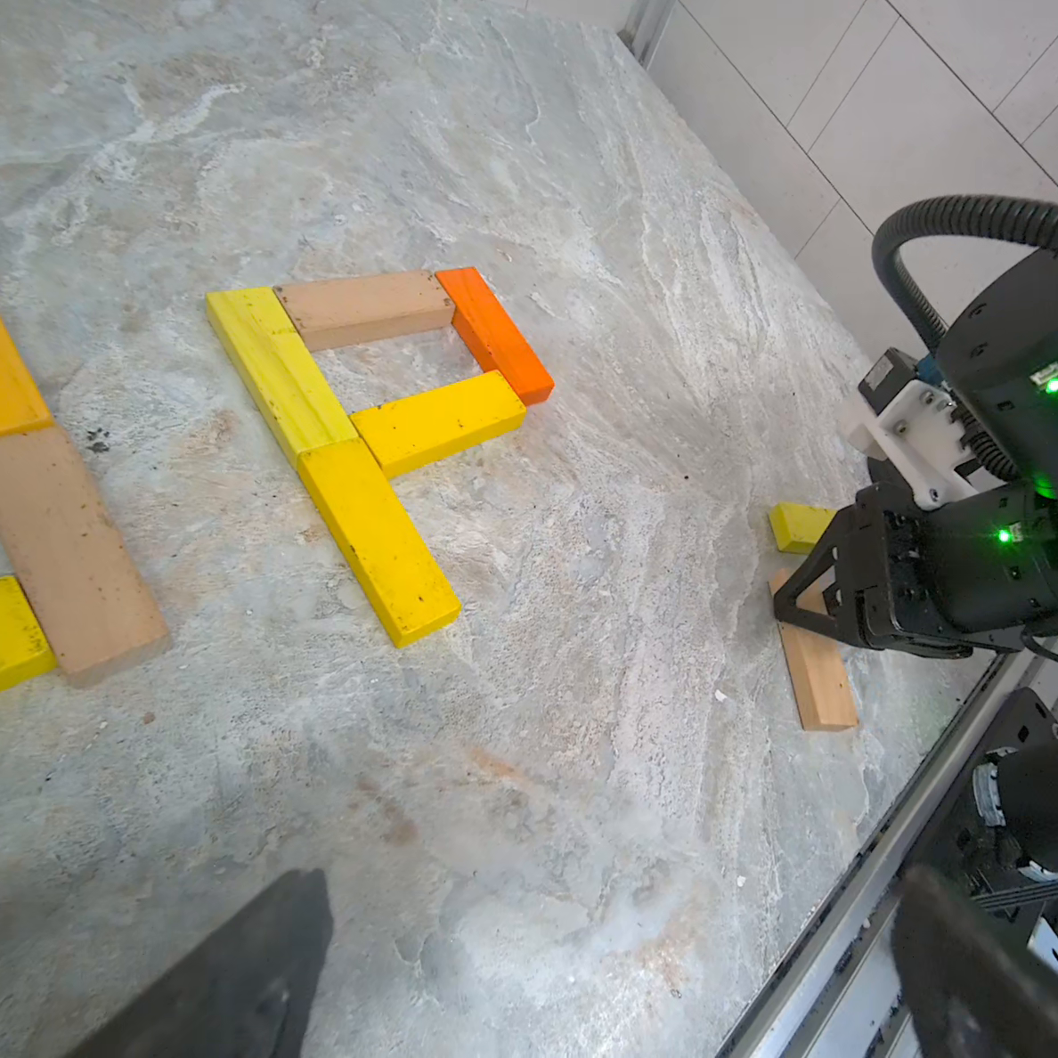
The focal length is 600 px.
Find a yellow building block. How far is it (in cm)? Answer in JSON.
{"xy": [287, 384], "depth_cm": 27.2}
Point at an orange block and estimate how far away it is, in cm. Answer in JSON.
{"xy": [483, 321], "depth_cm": 34.6}
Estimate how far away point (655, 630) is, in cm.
31.3
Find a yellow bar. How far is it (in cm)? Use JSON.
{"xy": [417, 428], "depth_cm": 29.2}
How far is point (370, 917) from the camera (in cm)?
20.6
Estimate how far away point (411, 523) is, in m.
0.27
